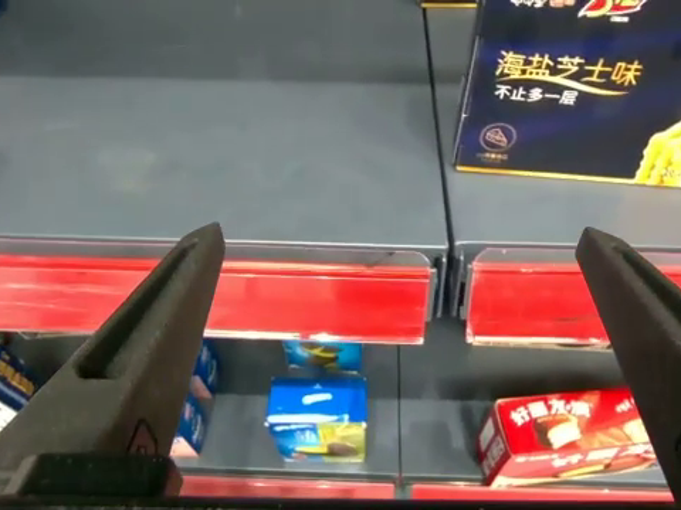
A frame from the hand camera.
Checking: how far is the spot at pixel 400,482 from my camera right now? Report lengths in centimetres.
55.0 cm
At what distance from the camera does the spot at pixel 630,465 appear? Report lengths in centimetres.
49.7 cm
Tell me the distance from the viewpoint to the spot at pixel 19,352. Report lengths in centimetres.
64.8 cm
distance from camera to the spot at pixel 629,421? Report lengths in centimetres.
45.3 cm
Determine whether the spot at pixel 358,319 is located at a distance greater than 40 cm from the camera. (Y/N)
N
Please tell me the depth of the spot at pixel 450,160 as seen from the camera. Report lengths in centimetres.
25.0 cm
